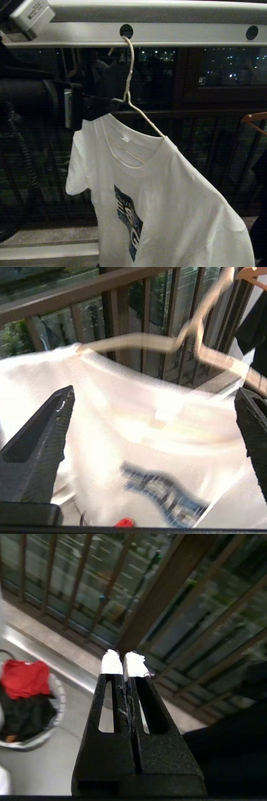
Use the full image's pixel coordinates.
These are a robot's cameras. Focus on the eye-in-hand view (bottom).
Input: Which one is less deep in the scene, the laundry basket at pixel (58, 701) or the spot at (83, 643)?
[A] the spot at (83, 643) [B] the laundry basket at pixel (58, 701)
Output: B
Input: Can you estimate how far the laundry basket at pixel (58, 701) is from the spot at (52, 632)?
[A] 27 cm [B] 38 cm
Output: B
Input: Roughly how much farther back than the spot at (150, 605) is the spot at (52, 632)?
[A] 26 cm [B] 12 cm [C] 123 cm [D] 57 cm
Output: A
